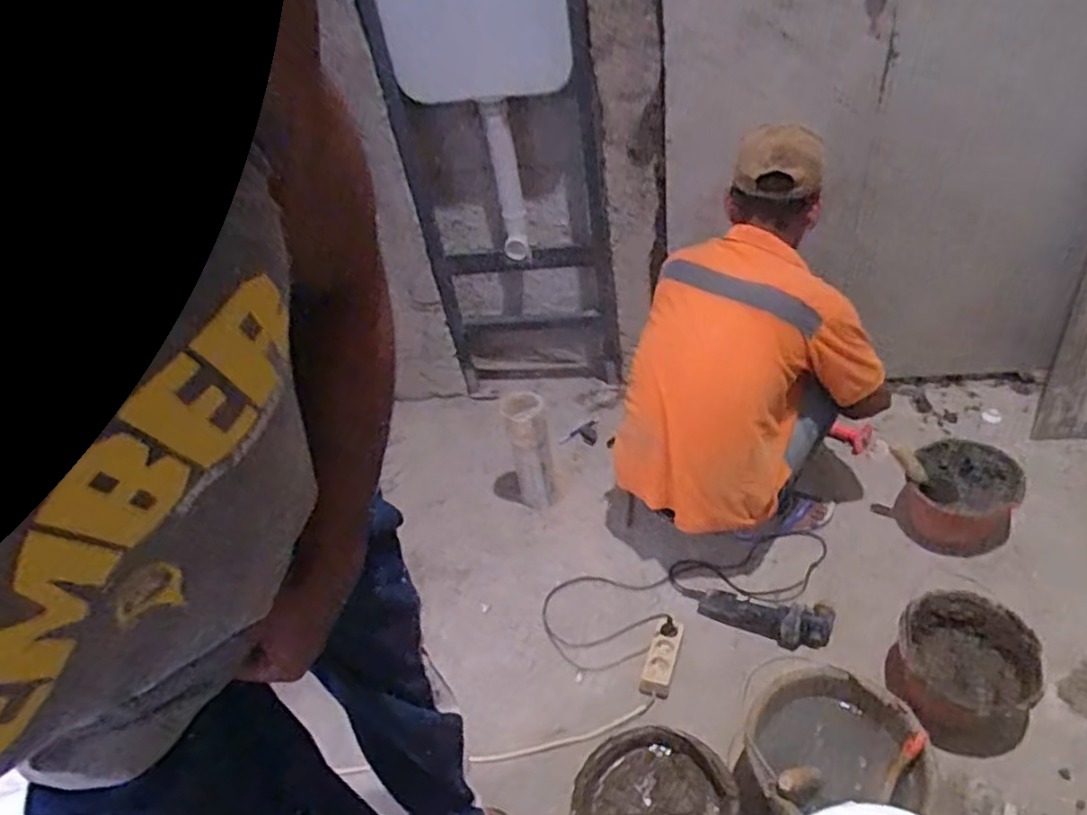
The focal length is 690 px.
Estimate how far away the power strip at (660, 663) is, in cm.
142.4
